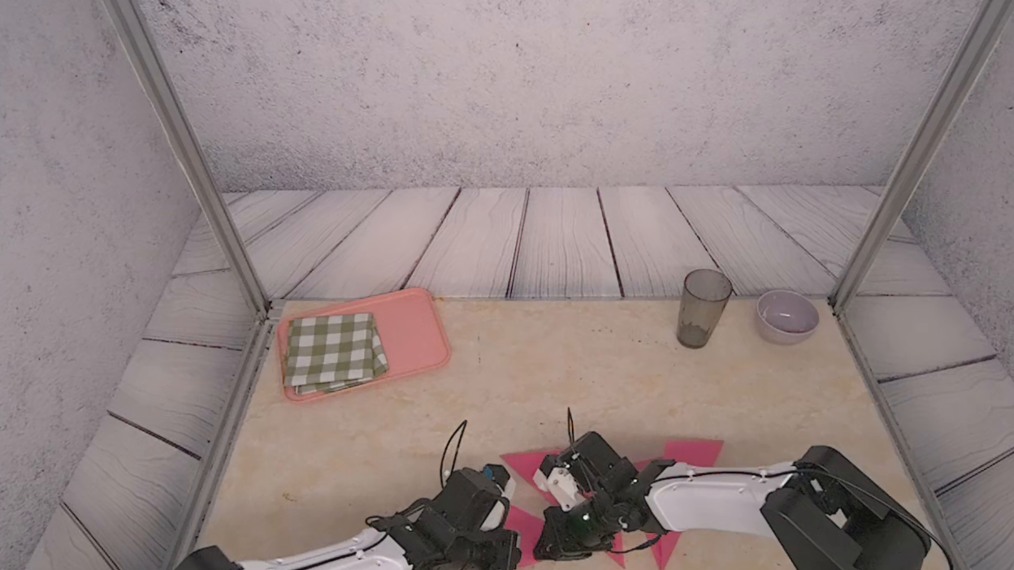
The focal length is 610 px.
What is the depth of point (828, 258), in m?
1.204
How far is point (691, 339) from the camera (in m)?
1.151
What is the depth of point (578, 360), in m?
1.150
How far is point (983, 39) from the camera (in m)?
0.862
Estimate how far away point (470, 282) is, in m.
1.242
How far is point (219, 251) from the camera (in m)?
1.138
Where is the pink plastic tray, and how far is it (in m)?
(413, 323), 1.206 m
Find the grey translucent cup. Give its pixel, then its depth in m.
(704, 297), 1.070 m
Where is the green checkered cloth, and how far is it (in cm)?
(323, 355), 113.9 cm
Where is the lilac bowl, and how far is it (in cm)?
(783, 316), 116.5 cm
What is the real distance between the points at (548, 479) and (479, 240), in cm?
49.9
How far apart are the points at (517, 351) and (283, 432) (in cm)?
43.5
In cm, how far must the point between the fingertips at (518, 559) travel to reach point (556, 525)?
9.6
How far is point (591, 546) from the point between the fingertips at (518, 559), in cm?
11.7
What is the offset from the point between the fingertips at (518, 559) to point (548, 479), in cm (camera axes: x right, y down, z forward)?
4.2, -11.0, 1.1
